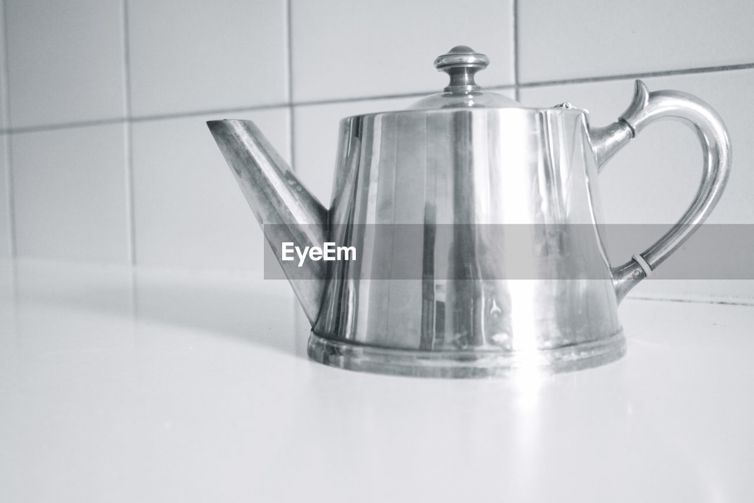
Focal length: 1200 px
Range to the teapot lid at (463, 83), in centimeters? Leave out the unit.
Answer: 58
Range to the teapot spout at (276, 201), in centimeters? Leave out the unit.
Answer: 59
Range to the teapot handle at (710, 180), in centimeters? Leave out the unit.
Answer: 59
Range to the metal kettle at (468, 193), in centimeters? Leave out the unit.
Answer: 55
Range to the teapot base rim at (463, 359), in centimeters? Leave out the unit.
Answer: 54
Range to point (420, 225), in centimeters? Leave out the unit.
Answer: 55
